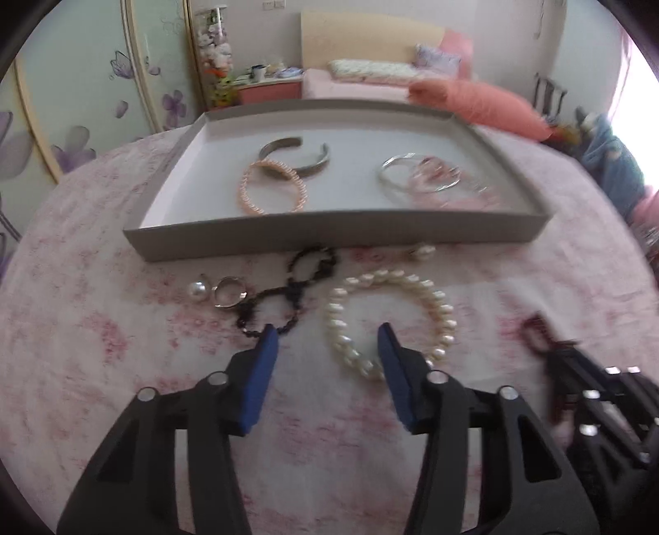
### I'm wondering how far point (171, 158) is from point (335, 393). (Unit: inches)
9.3

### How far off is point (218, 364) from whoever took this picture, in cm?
11.6

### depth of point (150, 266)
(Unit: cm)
15.1

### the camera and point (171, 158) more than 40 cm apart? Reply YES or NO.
NO

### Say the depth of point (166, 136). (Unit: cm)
29.0

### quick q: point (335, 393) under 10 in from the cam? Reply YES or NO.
YES

